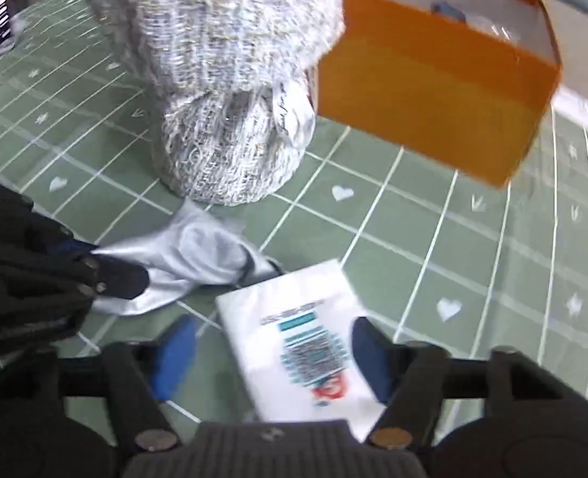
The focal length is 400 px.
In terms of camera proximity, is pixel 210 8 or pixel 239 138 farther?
pixel 239 138

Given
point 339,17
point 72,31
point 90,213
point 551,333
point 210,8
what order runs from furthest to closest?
1. point 72,31
2. point 90,213
3. point 551,333
4. point 339,17
5. point 210,8

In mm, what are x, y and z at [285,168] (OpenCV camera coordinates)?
(-5, -45, 253)

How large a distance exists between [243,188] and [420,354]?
186mm

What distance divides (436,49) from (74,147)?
0.288 m

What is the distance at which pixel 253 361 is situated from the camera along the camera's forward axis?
0.615 feet

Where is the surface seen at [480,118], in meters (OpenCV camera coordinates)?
(0.133, -0.084, 0.254)

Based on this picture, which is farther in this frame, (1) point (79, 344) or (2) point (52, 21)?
(2) point (52, 21)

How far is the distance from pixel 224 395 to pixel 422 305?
0.124 meters

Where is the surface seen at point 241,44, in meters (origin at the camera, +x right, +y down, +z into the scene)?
(-0.022, -0.086, 0.161)

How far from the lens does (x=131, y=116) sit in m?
0.318

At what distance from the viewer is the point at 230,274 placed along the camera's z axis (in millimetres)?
209

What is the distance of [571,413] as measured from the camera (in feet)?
0.185

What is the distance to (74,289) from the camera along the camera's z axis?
0.129 m

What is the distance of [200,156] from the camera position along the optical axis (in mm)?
231

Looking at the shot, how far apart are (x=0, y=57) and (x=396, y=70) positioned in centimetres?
51.3

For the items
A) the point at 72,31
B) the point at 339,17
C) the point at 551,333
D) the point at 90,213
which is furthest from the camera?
the point at 72,31

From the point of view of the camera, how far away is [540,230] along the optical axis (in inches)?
10.64

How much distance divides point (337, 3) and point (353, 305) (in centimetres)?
16.0

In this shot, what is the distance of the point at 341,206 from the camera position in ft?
0.885

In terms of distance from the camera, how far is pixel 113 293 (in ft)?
0.542

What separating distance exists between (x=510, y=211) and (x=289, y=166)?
0.570 ft

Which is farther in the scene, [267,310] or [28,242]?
[267,310]
